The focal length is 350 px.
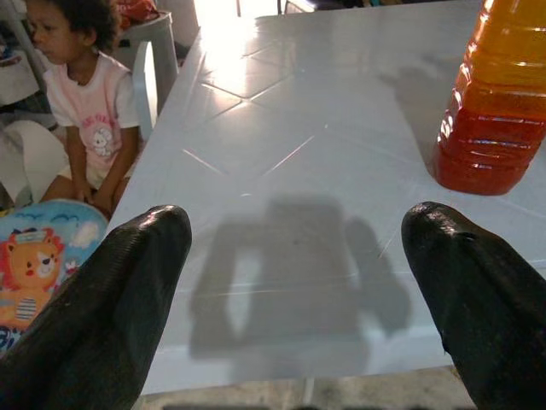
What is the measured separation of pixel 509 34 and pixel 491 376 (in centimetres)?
18.9

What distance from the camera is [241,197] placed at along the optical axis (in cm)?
25.0

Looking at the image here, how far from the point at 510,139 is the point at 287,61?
35.2 centimetres

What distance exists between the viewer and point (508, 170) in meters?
0.224

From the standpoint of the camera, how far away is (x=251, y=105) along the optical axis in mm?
380

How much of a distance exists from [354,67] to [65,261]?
783 mm

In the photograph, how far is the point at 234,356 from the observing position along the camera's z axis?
15.9 centimetres

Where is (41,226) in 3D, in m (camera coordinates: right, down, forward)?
(-0.589, 0.056, 0.862)

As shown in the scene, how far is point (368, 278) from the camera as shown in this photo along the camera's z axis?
19.0cm

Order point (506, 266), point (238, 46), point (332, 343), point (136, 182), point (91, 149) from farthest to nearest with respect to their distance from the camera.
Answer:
point (91, 149) → point (238, 46) → point (136, 182) → point (332, 343) → point (506, 266)

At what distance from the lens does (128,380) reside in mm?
66

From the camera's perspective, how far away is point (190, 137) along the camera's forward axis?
12.91 inches

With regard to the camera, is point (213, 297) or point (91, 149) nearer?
point (213, 297)

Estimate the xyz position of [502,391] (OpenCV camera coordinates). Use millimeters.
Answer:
(42, 35, 63)

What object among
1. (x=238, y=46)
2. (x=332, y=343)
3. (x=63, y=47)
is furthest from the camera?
(x=63, y=47)

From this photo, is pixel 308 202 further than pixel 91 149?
No

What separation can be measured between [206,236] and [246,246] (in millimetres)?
28

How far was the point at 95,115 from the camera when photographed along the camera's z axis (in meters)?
0.934

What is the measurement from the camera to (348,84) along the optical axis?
0.414 m

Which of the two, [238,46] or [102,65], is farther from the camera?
[102,65]

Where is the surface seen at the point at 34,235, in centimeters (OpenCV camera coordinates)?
(-60.0, 7.7, 85.3)

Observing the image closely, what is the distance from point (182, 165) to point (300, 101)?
163mm

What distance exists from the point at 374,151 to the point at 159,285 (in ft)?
0.807
